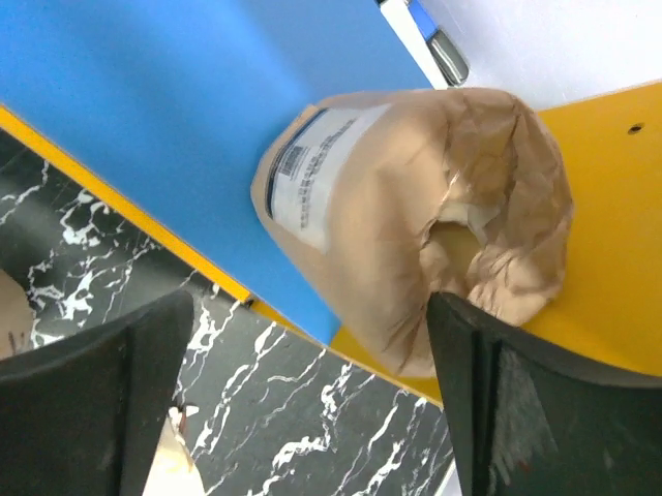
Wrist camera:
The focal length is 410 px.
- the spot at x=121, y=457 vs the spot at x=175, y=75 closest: the spot at x=121, y=457
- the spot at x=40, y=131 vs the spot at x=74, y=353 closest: the spot at x=74, y=353
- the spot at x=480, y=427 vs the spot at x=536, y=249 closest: the spot at x=480, y=427
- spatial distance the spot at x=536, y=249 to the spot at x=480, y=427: 81 mm
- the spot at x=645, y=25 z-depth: 367 mm
